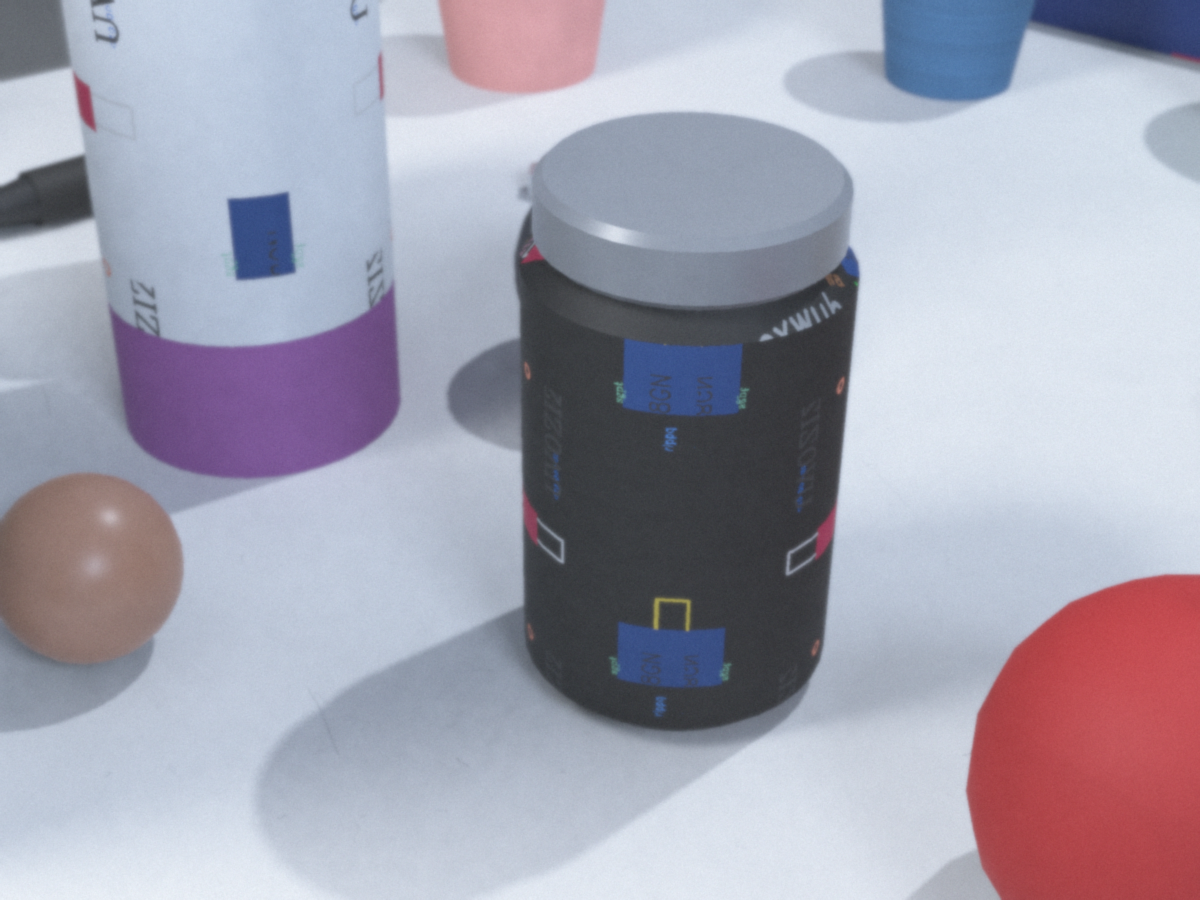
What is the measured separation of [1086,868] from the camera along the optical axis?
0.306 meters

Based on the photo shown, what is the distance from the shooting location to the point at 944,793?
1.269ft

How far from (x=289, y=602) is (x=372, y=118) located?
0.121 m

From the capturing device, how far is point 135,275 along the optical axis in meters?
0.458

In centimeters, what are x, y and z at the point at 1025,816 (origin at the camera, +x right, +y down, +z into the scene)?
(7.3, 6.3, 31.5)

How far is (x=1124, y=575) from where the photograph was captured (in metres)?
0.452

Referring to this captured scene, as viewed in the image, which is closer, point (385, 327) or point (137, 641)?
point (137, 641)

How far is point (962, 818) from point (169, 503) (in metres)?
0.216

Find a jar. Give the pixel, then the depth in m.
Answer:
[683, 413], 0.351 m

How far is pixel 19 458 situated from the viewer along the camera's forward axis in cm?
49.0

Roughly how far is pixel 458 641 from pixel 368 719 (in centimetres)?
3.3

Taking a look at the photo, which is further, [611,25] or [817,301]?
[611,25]

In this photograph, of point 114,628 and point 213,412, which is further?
point 213,412

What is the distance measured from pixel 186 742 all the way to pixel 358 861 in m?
0.054

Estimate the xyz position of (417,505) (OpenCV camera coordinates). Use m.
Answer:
(-0.047, 0.014, 0.473)

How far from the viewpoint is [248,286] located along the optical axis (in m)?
0.452

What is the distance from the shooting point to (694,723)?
393 millimetres

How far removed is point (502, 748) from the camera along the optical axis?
0.397 m
